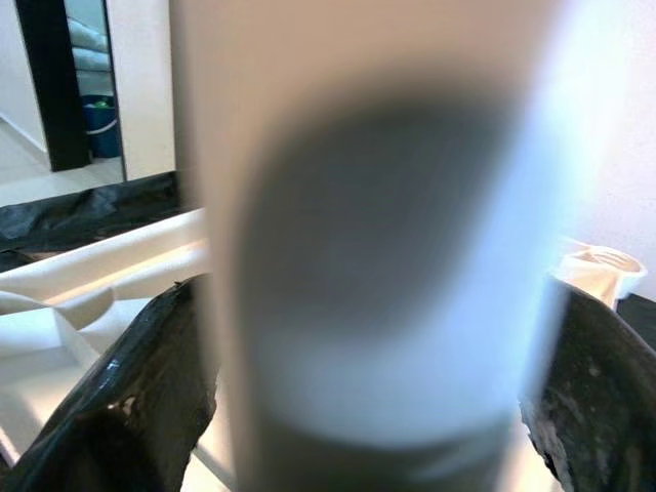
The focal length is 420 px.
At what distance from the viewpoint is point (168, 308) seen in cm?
7.0

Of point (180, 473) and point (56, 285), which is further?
point (56, 285)

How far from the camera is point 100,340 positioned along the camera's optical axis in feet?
0.828

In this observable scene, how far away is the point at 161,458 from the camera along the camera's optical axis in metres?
0.063

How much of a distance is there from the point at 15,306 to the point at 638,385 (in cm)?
30.5

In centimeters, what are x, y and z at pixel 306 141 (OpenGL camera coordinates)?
(-0.3, 1.3, -5.5)

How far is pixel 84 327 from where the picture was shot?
0.256 metres

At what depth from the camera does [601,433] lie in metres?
0.060

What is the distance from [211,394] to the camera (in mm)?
76

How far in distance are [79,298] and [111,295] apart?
1.9 centimetres

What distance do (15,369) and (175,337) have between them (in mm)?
227

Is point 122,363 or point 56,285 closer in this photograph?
point 122,363

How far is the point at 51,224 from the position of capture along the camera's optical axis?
374 mm

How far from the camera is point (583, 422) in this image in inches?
2.48

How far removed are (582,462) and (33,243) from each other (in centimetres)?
40.1

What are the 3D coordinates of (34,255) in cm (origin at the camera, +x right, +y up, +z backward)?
(-23.3, -1.2, -32.8)

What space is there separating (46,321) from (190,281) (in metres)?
0.229

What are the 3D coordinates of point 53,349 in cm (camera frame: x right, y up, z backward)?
(-16.4, -6.5, -24.7)

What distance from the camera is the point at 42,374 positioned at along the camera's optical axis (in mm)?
231

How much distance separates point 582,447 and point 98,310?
11.05 inches
